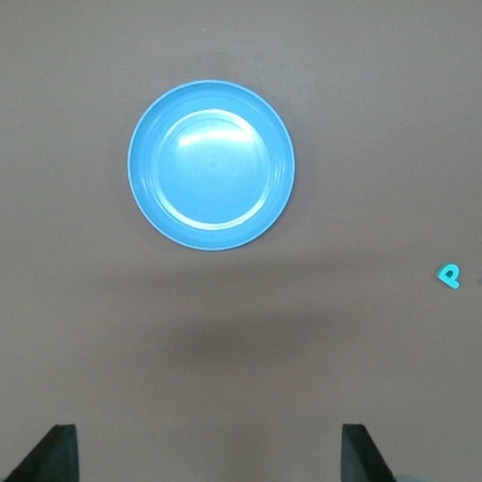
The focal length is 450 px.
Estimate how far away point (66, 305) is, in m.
0.59
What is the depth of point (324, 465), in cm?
63.3
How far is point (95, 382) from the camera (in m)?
0.61
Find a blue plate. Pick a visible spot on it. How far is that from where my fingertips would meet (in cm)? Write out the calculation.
Where the fingertips would meet: pixel (211, 434), depth ≈ 16.4 cm
Blue plate: pixel (210, 155), depth ≈ 54.3 cm
Ahead = object depth - fingertip depth = 54.3 - 16.4 = 37.9 cm
Right of the fingertips ≈ -2.4 cm
Down from the fingertips ≈ -19.5 cm
Distance = √(ahead² + right² + down²) = √(37.9² + (-2.4)² + (-19.5)²) = 42.7 cm
